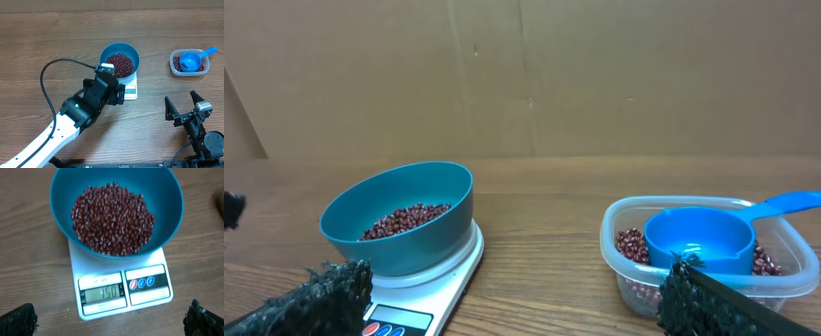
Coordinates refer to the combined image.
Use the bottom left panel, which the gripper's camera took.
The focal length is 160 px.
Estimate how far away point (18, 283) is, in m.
0.251
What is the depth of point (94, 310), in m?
0.238
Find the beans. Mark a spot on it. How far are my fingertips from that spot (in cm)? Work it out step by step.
Where the fingertips would meet: at (113, 313), depth ≈ 9.5 cm
Beans: at (113, 219), depth ≈ 23.8 cm
Forward = object depth - fingertip depth = 23.8 - 9.5 = 14.3 cm
Right of the fingertips ≈ -0.1 cm
Down from the fingertips ≈ -8.9 cm
Total distance = √(forward² + right² + down²) = √(14.3² + (-0.1)² + (-8.9)²) = 16.8 cm
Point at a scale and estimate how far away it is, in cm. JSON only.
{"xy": [151, 296], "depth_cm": 25.4}
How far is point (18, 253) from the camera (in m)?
0.264
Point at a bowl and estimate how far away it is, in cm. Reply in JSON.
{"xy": [169, 198], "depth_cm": 22.7}
